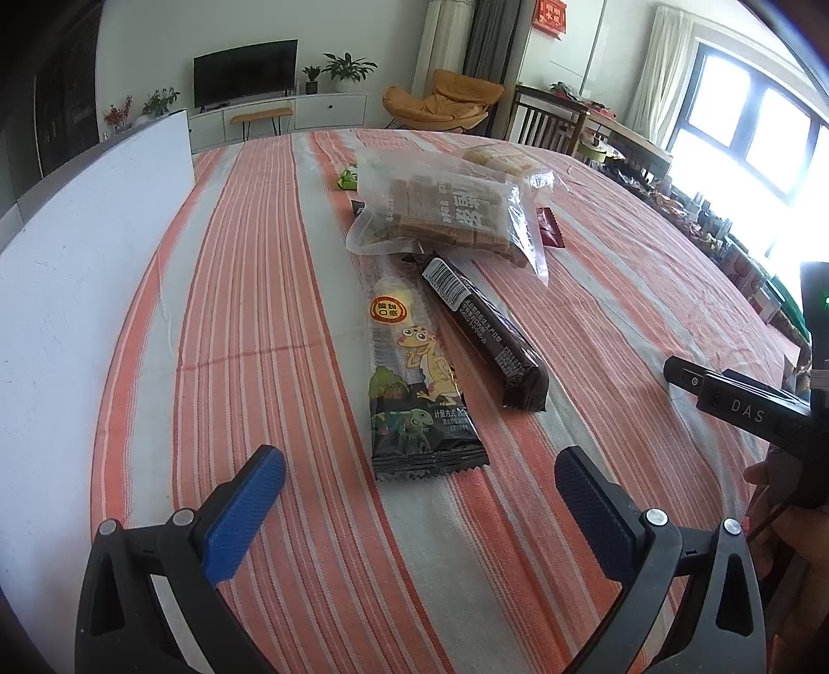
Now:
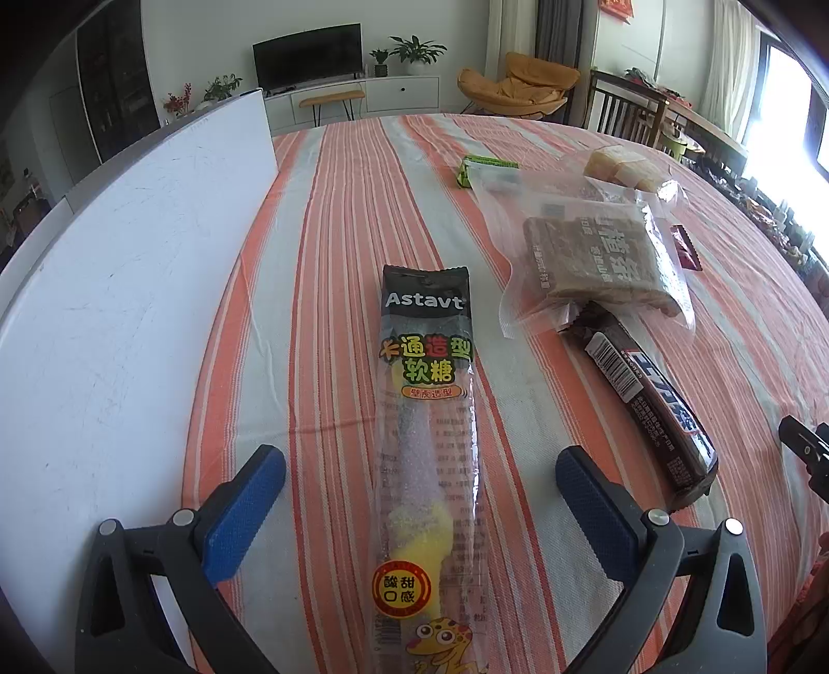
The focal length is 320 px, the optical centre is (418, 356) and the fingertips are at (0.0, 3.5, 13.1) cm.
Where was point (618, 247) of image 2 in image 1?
[468, 203]
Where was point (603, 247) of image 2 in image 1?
[453, 202]
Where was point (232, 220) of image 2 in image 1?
[152, 223]
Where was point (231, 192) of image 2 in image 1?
[152, 200]
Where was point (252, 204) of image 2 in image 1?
[169, 211]
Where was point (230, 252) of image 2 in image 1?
[149, 249]
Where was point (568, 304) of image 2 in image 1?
[411, 240]
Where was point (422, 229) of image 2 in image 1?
[299, 223]
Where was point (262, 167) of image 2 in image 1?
[180, 181]
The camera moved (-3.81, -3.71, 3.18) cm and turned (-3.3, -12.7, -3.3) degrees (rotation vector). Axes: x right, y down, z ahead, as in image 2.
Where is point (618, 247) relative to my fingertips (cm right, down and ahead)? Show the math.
Match in image 1: (468, 203)
Lens distortion: too large to triangulate
Depth: about 13.7 cm
Right of the camera: about 10.6 cm
Down from the camera: about -5.7 cm
Offset = (right, down, depth) - fingertips = (10.6, -5.7, 13.7) - (0.0, 3.5, 13.1) = (10.6, -9.2, 0.6) cm
Between the fingers? no
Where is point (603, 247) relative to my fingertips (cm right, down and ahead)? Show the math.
Match in image 1: (453, 202)
Lens distortion: too large to triangulate
Depth: about 13.9 cm
Right of the camera: about 9.6 cm
Down from the camera: about -5.7 cm
Offset = (right, down, depth) - fingertips = (9.6, -5.7, 13.9) - (0.0, 3.5, 13.1) = (9.6, -9.2, 0.8) cm
Between the fingers? no
